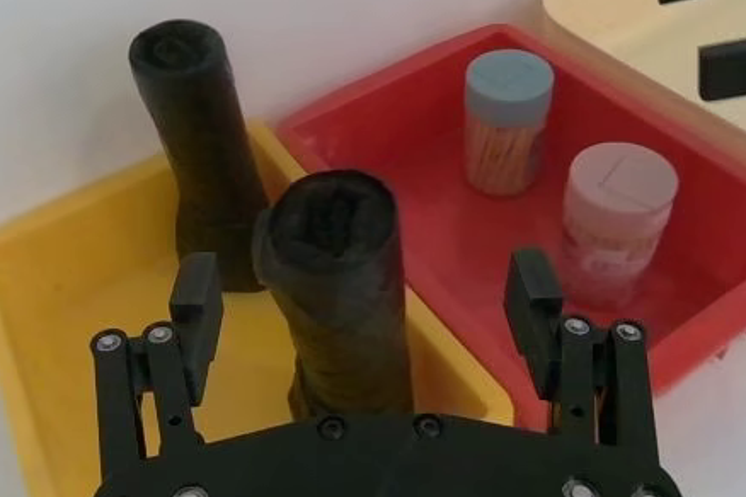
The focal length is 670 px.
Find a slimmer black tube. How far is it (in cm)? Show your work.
Pixel: (195, 142)
Edges: (171, 166), (250, 146)
Size in pixels = √((250 − 171)² + (166 − 146)²) = 81 px
Physical size ≈ 4.0 cm
Distance from the camera = focal length × physical size ÷ size in pixels = 670 × 4.0 ÷ 81 = 33.1 cm
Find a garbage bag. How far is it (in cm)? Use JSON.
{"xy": [341, 331], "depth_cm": 21.9}
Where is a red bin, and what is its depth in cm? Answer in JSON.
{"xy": [728, 218], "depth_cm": 34.5}
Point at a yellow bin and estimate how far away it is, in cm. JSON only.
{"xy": [40, 314], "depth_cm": 37.9}
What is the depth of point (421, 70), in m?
0.44
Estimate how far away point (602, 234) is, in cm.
32.9
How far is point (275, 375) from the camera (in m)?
0.35
